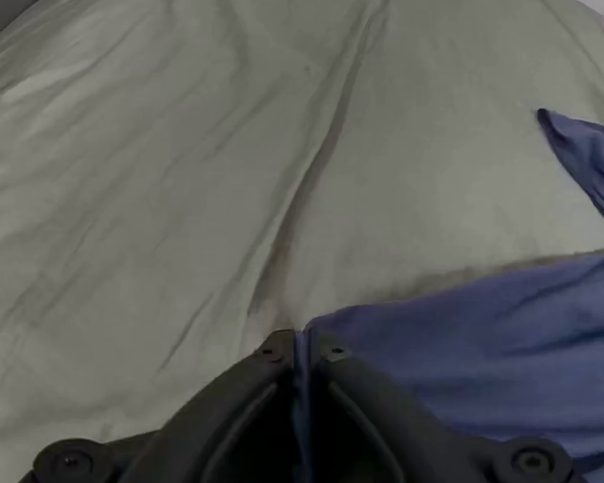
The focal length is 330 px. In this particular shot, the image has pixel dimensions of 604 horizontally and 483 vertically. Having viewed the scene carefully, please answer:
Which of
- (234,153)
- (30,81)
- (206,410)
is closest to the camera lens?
(206,410)

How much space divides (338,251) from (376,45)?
0.205m

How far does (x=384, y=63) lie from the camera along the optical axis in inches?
9.42

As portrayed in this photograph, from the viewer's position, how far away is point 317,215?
0.173 meters

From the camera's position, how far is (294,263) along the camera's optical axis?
0.527 ft

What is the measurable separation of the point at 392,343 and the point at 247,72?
209mm

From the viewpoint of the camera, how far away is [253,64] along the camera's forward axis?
8.95 inches

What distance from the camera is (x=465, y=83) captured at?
237mm

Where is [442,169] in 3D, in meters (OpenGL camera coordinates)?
(0.090, 0.044, -0.192)

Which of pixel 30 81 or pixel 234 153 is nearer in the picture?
pixel 234 153

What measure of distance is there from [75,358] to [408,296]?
0.168m

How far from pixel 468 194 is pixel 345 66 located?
0.457 ft

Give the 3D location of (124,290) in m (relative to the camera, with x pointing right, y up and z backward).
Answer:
(-0.088, -0.027, -0.147)

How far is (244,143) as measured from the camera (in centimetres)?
19.1

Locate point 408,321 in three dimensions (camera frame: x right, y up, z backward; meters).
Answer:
(0.050, -0.039, -0.148)

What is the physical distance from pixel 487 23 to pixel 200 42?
353 millimetres

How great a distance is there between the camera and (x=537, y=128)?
221mm

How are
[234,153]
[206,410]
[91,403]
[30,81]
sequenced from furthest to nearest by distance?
[30,81] > [234,153] > [91,403] > [206,410]

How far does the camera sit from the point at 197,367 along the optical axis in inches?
5.34

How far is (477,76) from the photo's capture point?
244 millimetres

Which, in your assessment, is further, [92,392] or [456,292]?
[456,292]

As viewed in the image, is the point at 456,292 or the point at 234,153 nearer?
the point at 456,292

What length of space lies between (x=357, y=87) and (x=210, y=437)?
0.233m
